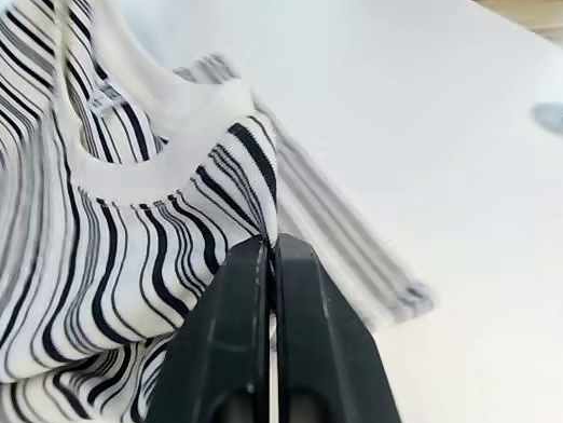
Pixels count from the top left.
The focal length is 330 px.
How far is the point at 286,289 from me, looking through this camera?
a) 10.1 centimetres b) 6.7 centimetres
b
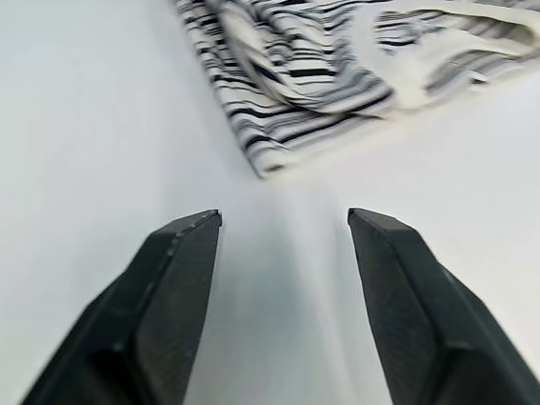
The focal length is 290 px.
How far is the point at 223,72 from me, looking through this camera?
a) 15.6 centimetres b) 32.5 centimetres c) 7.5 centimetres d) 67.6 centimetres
a
